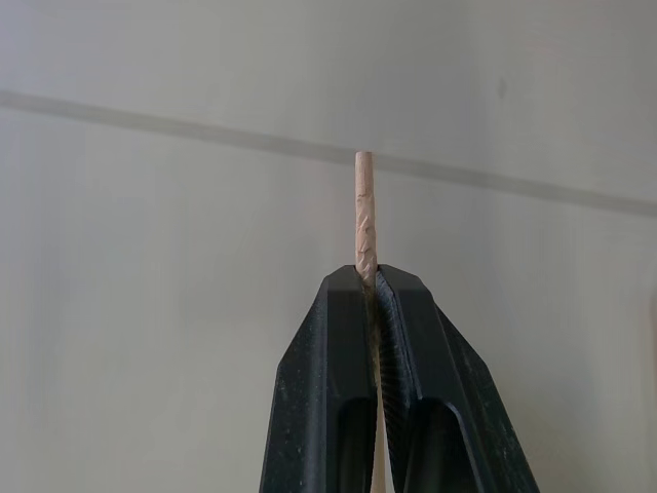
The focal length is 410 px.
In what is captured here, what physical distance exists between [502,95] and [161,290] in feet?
0.464

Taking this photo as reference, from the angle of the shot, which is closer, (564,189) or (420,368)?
(420,368)

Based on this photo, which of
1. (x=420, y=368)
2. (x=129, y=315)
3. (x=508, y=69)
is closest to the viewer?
(x=420, y=368)

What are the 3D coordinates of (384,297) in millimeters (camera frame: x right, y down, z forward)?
(11, 10, 81)

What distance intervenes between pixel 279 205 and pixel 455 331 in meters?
0.080

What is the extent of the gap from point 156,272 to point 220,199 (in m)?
0.031

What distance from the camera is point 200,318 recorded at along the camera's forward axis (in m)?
0.123

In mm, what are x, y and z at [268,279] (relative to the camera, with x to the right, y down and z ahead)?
(-19, 10, 129)

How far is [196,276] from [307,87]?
77 mm

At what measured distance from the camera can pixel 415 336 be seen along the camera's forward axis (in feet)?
0.223

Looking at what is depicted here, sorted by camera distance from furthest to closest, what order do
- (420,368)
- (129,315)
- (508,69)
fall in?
(508,69) > (129,315) > (420,368)

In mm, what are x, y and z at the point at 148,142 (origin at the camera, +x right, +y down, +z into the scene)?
(-60, -35, 135)

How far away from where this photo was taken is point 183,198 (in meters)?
0.132

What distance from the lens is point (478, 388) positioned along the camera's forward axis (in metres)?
0.063

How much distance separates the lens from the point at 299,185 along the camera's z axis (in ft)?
0.451

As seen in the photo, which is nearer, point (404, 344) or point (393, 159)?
point (404, 344)

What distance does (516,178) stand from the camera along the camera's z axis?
14.9 centimetres

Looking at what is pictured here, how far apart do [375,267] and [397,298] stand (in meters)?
0.018

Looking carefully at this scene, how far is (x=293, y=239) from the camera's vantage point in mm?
133

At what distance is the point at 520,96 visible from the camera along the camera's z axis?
156 millimetres

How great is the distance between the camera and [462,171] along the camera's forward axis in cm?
14.6

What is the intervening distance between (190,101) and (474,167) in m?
0.103

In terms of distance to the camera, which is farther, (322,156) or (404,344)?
(322,156)
